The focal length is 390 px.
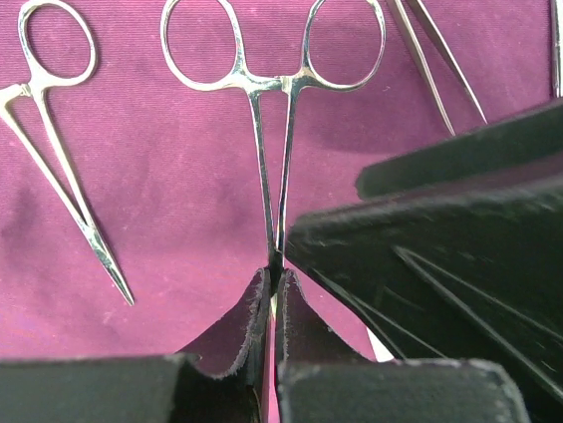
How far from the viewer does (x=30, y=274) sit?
17.4 cm

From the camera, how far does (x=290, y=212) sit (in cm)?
18.1

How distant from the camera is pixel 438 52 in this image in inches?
6.32

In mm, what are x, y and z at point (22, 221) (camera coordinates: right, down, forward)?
(-107, 4, 164)

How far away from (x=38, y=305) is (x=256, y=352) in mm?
147

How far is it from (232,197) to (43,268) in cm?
8.8

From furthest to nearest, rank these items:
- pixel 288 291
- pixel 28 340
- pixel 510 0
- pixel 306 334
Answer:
pixel 28 340, pixel 510 0, pixel 288 291, pixel 306 334

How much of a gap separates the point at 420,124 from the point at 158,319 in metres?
0.155

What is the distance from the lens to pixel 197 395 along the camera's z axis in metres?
0.040

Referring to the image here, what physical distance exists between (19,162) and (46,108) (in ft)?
0.081

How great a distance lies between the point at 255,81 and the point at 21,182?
101mm

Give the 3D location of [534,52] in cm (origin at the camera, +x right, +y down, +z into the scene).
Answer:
(11.3, -7.1, 16.7)

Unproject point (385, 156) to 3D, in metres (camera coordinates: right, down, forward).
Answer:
(0.048, -0.025, 0.176)

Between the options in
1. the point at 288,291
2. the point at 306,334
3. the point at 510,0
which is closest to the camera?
the point at 306,334

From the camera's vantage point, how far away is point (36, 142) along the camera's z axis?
153mm

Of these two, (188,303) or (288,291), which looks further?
(188,303)

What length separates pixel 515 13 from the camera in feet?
0.520

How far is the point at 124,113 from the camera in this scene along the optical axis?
0.153 m

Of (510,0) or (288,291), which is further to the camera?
(510,0)

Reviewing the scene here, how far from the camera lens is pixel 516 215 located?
0.207ft

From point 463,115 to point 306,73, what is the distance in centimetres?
7.7

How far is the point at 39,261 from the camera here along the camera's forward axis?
0.172 m
